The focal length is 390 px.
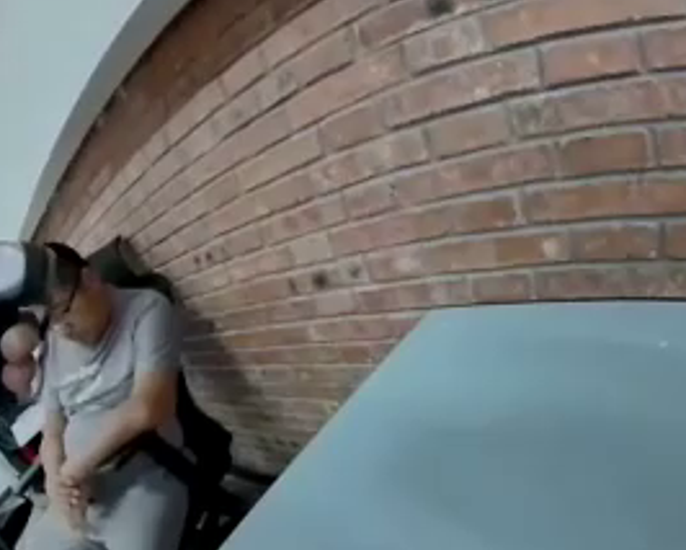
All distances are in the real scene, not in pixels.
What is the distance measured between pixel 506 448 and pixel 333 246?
54.0 centimetres

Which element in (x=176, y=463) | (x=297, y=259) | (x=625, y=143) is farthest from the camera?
(x=176, y=463)

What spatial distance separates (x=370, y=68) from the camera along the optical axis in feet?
1.98

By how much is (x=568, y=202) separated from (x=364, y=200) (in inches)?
13.05

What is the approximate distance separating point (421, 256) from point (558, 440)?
16.63 inches

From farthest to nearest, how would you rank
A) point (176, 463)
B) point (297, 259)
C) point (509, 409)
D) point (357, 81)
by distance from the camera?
1. point (176, 463)
2. point (297, 259)
3. point (357, 81)
4. point (509, 409)

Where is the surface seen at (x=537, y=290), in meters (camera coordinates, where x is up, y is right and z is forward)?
(-0.011, 0.294, 0.561)

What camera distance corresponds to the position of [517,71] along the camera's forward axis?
1.578 feet

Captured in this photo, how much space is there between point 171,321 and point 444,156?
32.10 inches

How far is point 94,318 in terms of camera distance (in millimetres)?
1024

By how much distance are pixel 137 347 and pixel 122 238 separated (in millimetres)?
468

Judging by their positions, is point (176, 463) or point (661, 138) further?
point (176, 463)

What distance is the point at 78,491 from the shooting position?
795 mm

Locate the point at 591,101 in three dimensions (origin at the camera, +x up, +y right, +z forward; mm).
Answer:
(235, 286, 436)

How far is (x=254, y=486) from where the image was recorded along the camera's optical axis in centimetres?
159.0

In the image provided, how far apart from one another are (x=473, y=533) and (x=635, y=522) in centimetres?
12.7

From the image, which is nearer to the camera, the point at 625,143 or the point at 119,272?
the point at 625,143

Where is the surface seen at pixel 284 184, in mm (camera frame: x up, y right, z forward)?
(172, -111, 793)

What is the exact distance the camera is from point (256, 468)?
1.57m

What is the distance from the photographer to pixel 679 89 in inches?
14.33

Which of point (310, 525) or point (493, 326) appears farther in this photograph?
point (493, 326)

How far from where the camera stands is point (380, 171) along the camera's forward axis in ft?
2.17

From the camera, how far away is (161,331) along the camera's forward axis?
101.0 centimetres
